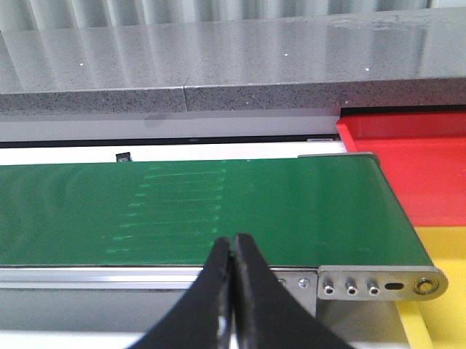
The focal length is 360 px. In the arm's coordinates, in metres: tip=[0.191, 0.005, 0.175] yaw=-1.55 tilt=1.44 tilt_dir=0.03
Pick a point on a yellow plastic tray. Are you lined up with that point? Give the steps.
Yellow plastic tray: pixel (434, 323)
Where the gripper would land if lowered straight down: below the image
Error right in the image ~ 0.132 m
Error up in the image ~ 0.095 m
Image right, in the arm's axes = (cos(yaw), sin(yaw)) = (cos(-1.55), sin(-1.55)) = (0.021, -1.000)
Image up, in the arm's axes = (-sin(yaw), cos(yaw)) = (1.000, 0.021)
Move = error right * image right + error up * image up = 0.132 * (0.021, -1.000) + 0.095 * (1.000, 0.021) = (0.098, -0.130) m
Target = tip + move = (0.191, 0.005) + (0.098, -0.130) = (0.289, -0.125) m
Length of the move = sqrt(0.098**2 + (-0.130)**2) = 0.163 m
Lined up (within 0.02 m)? 0.163 >= 0.02, so no
